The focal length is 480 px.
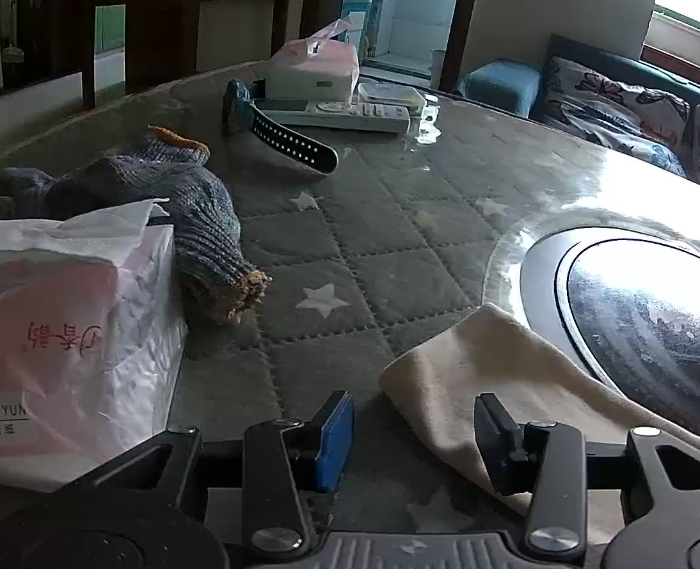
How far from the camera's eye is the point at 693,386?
0.647ft

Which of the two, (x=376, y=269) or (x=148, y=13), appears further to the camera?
(x=148, y=13)

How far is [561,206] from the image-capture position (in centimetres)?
33.5

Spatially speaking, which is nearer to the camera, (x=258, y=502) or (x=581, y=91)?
(x=258, y=502)

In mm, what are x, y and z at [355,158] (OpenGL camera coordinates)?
(3, 95, -352)

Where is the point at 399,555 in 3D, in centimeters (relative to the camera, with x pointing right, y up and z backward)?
(0.6, -3.9, -6.1)

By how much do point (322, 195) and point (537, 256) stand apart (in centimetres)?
14.0

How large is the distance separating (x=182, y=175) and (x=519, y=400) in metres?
0.170

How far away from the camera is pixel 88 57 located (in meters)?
2.021

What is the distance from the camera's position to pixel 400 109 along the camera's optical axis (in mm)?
423

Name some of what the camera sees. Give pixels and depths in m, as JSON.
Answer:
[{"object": "watch", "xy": [285, 139], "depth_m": 0.328}, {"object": "table", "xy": [388, 248], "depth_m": 0.259}, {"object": "tissue box", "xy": [314, 68], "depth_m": 0.406}, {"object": "black cooktop", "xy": [669, 324], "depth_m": 0.238}]

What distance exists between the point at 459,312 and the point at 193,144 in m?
0.208

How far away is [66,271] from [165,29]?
8.765ft

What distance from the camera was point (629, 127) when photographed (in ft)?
4.801

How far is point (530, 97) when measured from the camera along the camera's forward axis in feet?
4.423

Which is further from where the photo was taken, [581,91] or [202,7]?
[202,7]

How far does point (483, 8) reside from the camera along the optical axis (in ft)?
5.726

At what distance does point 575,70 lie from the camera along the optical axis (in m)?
1.555
